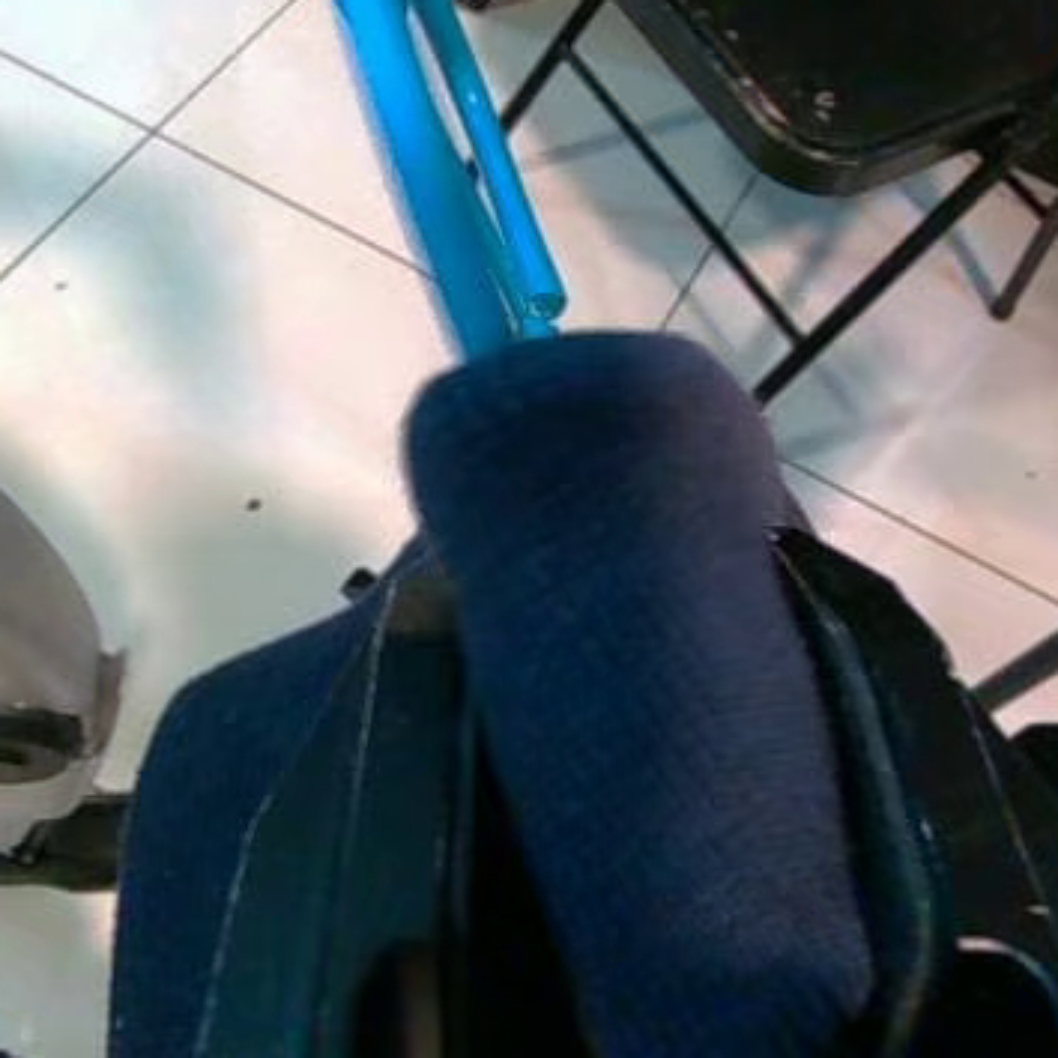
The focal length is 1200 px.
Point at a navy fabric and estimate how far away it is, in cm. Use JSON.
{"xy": [593, 473], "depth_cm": 7.6}
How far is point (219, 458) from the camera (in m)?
0.945
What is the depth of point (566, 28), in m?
1.099
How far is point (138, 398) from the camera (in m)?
0.959
